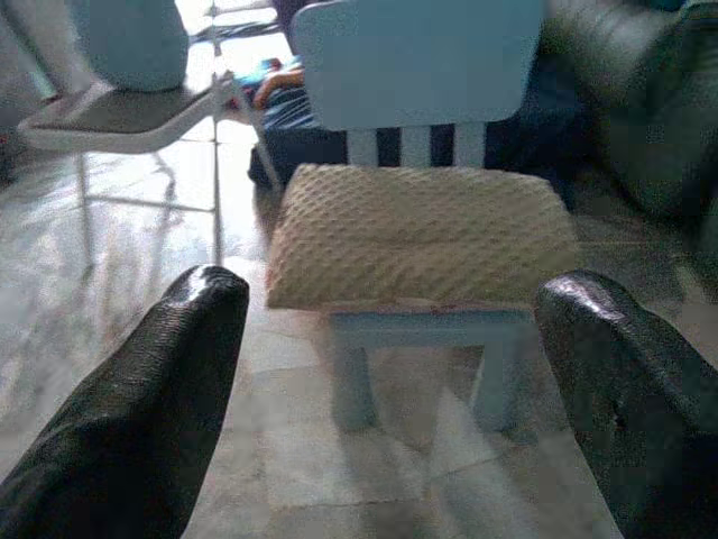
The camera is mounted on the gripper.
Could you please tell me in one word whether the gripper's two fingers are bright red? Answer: Black
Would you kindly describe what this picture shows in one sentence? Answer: Two dark gripper fingers are open in front of a small light blue chair with a beige, bumpy-textured pillow on it, with a folding chair to the left on a shiny tiled floor.
Guess how far the spot at pixel (139, 67) is from the lens. Answer: About 1010 mm.
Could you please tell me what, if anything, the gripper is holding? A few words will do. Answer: Nothing, it is open
